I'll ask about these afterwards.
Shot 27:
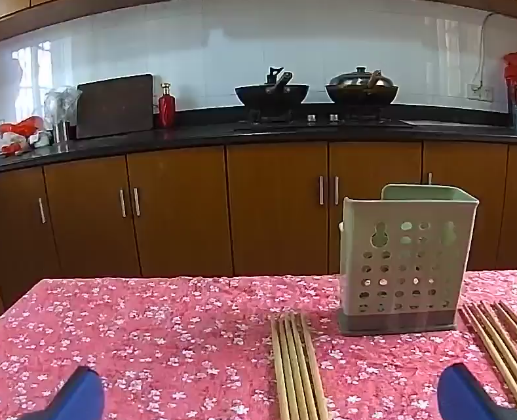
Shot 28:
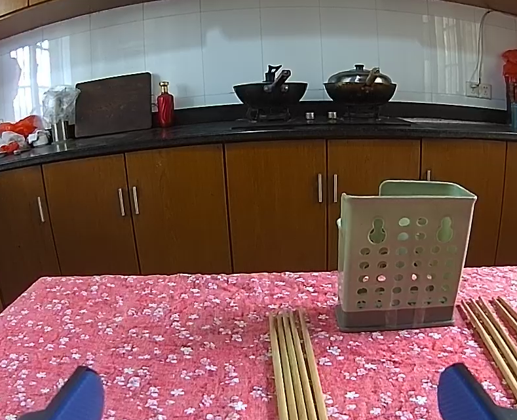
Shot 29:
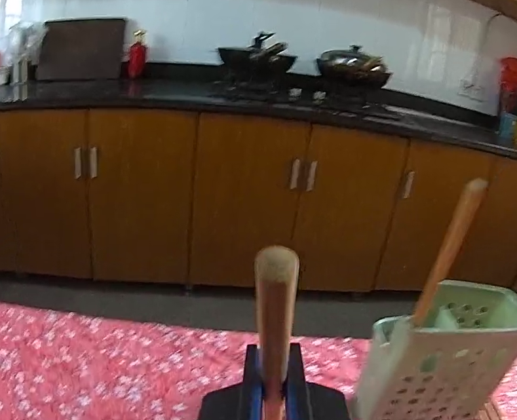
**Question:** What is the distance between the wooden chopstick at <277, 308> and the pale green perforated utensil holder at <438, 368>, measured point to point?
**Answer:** My estimate is 24.9 cm.

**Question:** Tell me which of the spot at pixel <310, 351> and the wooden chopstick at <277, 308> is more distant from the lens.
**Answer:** The spot at pixel <310, 351>, it's more distant.

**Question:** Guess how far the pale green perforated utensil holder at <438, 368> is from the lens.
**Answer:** It's about 26.9 cm away.

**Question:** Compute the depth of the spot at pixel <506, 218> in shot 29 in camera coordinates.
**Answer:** Its depth is about 153.9 cm.

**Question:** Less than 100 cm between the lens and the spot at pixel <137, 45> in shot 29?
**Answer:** no

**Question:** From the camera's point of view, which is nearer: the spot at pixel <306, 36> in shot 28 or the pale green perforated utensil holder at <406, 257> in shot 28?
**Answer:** Should be the pale green perforated utensil holder at <406, 257> in shot 28.

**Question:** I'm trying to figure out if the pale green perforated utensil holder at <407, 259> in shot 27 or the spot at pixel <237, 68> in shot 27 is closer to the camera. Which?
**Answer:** The pale green perforated utensil holder at <407, 259> in shot 27 is the nearer one.

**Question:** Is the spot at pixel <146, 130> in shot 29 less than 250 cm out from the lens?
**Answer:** yes

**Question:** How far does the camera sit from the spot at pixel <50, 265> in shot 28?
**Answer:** Close to 157.0 cm.

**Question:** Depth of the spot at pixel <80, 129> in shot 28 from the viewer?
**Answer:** 189.9 cm, roughly.

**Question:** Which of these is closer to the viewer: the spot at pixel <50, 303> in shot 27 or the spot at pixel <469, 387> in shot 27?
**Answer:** Looks like the spot at pixel <469, 387> in shot 27.

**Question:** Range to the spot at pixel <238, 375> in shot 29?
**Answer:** Somewhere near 37.6 cm.

